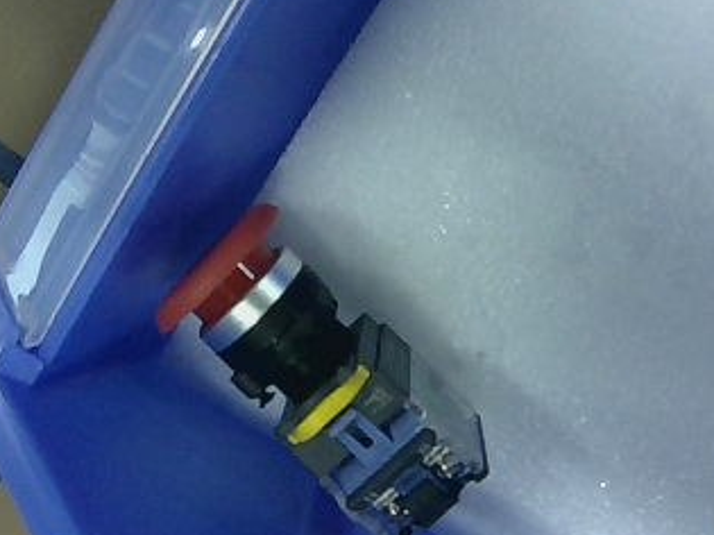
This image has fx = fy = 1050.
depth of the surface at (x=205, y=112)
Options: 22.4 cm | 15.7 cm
22.4 cm
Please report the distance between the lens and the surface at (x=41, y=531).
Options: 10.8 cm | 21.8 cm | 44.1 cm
21.8 cm
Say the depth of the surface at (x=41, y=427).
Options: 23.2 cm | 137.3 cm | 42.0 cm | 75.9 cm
23.2 cm
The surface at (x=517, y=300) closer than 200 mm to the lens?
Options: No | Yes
No
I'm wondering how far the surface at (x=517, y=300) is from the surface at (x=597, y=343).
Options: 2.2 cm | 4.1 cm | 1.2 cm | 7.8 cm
2.2 cm
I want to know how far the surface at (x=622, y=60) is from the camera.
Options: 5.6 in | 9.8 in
9.8 in
